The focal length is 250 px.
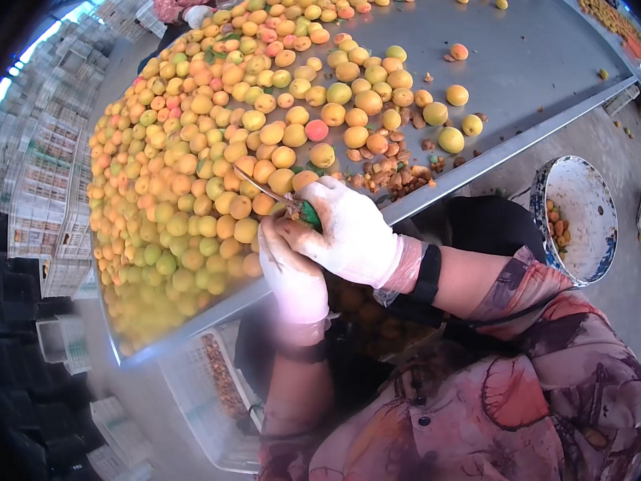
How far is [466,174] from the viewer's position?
0.980ft

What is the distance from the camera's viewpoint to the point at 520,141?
0.28 metres

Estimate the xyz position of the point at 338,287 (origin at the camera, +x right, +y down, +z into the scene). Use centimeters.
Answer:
(3.8, 10.3, 53.7)

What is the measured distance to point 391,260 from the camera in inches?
9.22

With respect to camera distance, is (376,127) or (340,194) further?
(376,127)

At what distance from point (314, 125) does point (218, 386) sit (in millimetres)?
907

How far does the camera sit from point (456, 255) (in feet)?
0.74

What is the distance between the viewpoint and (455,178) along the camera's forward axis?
0.30 m

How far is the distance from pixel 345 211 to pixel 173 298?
0.37 metres

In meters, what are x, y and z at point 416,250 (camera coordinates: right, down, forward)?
(0.098, 0.009, 0.238)

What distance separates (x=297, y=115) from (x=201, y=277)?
338mm

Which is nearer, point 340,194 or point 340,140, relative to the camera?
point 340,194

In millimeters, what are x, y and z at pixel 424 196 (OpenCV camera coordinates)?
(141, -61, 312)

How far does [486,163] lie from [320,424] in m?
0.43

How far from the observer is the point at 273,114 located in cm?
46.1

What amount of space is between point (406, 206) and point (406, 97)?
21.4 cm

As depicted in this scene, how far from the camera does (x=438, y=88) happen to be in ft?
1.24

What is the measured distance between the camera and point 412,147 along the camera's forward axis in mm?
375

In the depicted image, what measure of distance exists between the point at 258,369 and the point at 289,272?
0.693 feet

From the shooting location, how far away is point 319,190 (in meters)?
0.23
